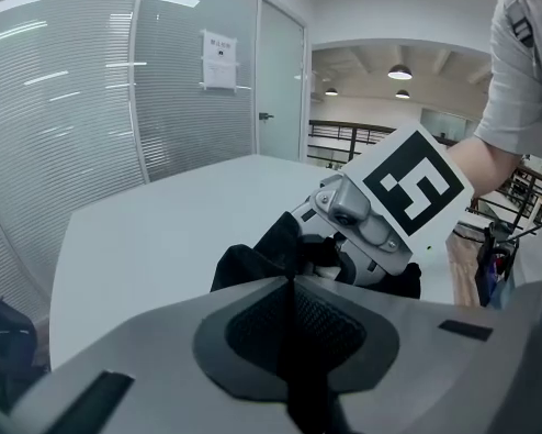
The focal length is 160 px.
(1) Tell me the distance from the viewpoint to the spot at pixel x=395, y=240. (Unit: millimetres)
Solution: 117 mm
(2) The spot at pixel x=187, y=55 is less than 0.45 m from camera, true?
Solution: no
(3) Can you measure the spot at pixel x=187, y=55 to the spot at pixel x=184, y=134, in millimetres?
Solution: 565 mm
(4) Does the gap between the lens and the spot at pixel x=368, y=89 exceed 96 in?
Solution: yes
